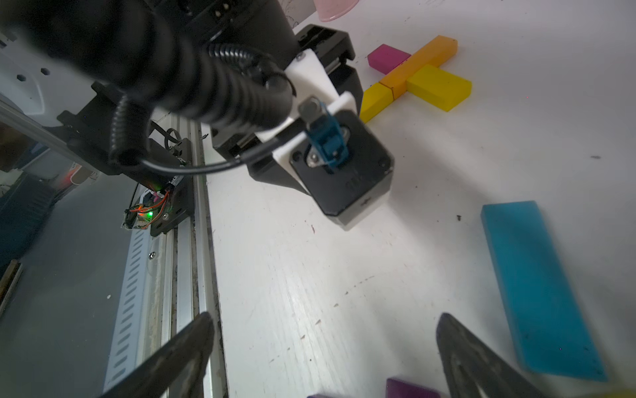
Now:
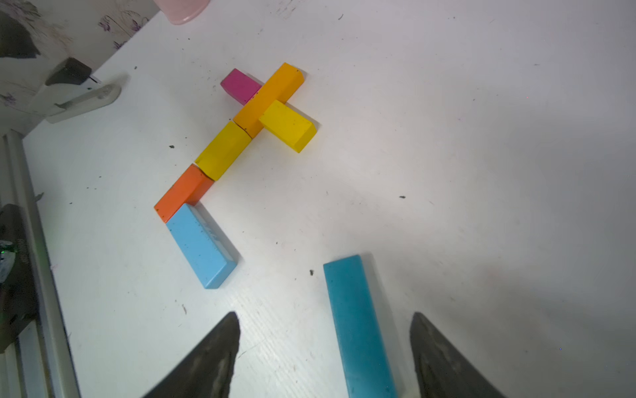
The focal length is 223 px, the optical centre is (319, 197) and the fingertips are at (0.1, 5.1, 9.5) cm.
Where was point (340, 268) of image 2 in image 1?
[507, 210]
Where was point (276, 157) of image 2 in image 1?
[419, 116]
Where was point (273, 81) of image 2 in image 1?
[425, 50]
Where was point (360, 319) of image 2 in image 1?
[537, 264]
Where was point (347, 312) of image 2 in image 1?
[514, 255]
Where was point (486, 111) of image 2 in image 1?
out of view
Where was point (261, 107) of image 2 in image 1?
[410, 71]
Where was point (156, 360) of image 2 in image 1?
[281, 264]
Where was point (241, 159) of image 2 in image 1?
[378, 117]
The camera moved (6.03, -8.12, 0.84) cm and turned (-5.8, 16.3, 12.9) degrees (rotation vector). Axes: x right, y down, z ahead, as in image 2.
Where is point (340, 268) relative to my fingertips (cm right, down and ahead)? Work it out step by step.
Match in image 1: (507, 210)
Lens distortion: small
Corrected for the turn = (507, 210) rotated by (5.8, -16.3, -12.9) degrees = (415, 158)
Disparity in y = 158 − 268 = -110 px
Pixels from centre = 158 − 197 = -39 px
Depth = (focal length × move down − pixels from centre × move ahead) / disparity = (223 × (-8.12) − (-39) × 0.84) / (-110) = (-1810.76 − (-32.76)) / (-110) = -1778 / (-110) = 16.2 cm
Right of the camera ≈ 1.5 cm
Down from the camera ≈ 4.8 cm
From the fingertips = (right, down, depth) − fingertips = (1.5, 4.8, 16.2) − (0.1, 5.1, 9.5) = (1.4, -0.3, 6.7) cm
Between the fingers? no
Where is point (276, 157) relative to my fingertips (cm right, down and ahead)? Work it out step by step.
Match in image 1: (419, 116)
Lens distortion: small
Corrected for the turn = (419, 116) rotated by (5.8, -16.3, -12.9) degrees = (331, 83)
Disparity in y = 83 − 157 = -74 px
Pixels from centre = 83 − 197 = -114 px
Depth = (focal length × move down − pixels from centre × move ahead) / disparity = (223 × (-8.12) − (-114) × 0.84) / (-74) = (-1810.76 − (-95.76)) / (-74) = -1715 / (-74) = 23.2 cm
Right of the camera ≈ -4.4 cm
Down from the camera ≈ -3.9 cm
From the fingertips = (right, down, depth) − fingertips = (-4.4, -3.9, 23.2) − (0.1, 5.1, 9.5) = (-4.5, -9.0, 13.7) cm
Between the fingers? no
